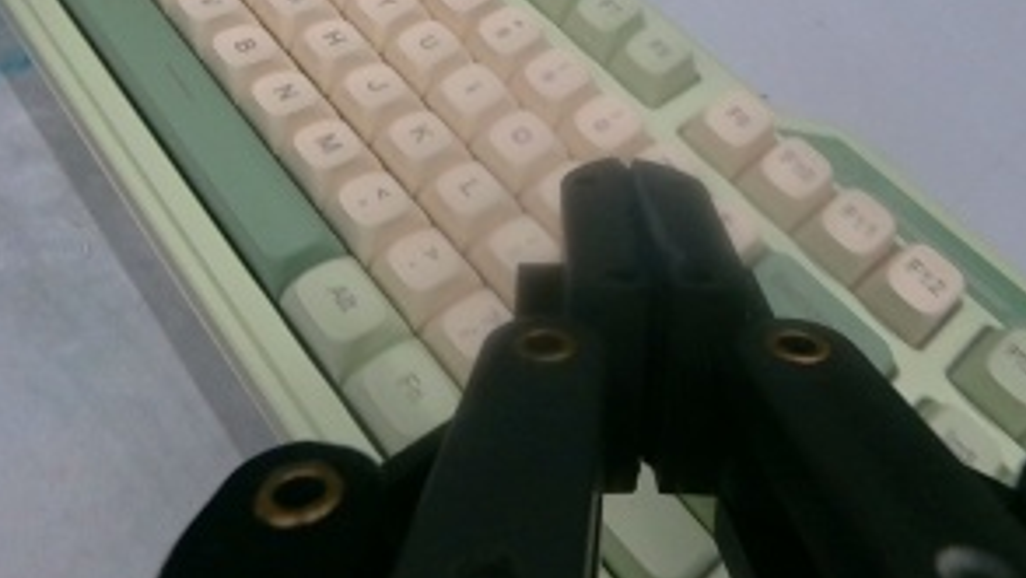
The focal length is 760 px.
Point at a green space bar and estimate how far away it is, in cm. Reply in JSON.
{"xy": [278, 229], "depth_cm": 16.0}
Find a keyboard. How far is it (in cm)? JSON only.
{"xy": [344, 54], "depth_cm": 19.0}
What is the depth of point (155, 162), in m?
0.173
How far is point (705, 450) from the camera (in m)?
0.079
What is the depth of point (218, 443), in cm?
15.9
